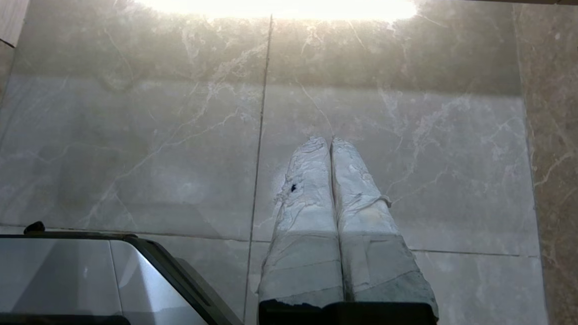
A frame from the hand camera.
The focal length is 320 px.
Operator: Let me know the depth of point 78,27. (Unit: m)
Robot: 0.753 metres
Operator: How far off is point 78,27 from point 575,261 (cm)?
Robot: 111.5 centimetres
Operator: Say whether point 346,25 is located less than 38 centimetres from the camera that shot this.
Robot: no
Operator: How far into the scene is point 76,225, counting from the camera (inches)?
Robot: 25.5 inches
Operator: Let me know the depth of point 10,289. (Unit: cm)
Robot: 39.4 centimetres
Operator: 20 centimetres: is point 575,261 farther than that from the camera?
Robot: yes
